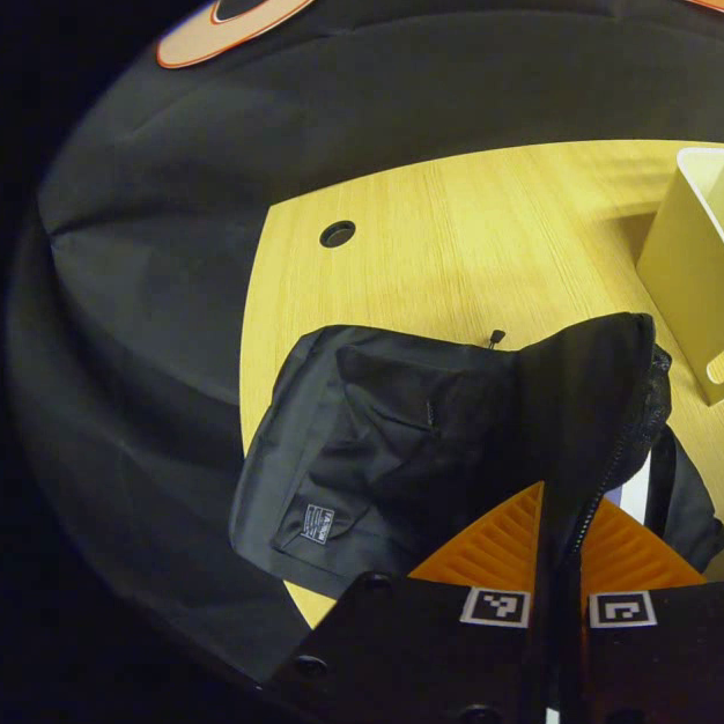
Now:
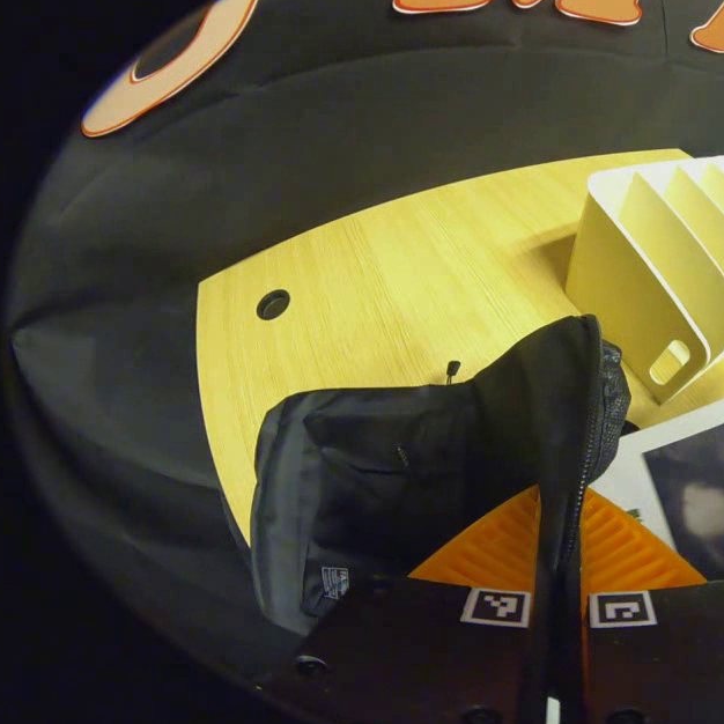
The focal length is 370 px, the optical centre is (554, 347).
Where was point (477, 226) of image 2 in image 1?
[559, 189]
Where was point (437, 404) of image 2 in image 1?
[475, 367]
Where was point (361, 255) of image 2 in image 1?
[435, 201]
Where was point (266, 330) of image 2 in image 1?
[325, 257]
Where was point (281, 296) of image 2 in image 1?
[347, 227]
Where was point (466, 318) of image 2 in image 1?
[528, 277]
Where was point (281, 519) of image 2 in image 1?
[283, 448]
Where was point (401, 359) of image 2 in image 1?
[453, 305]
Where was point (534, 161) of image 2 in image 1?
[629, 134]
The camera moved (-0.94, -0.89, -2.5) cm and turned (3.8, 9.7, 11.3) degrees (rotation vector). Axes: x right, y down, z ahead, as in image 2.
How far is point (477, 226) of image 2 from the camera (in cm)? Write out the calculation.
In image 1: (559, 189)
Lens distortion: too large to triangulate
Depth by eye ~ 56.2 cm
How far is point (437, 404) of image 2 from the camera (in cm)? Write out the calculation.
In image 1: (475, 367)
Lens distortion: too large to triangulate
Depth by eye ~ 35.0 cm
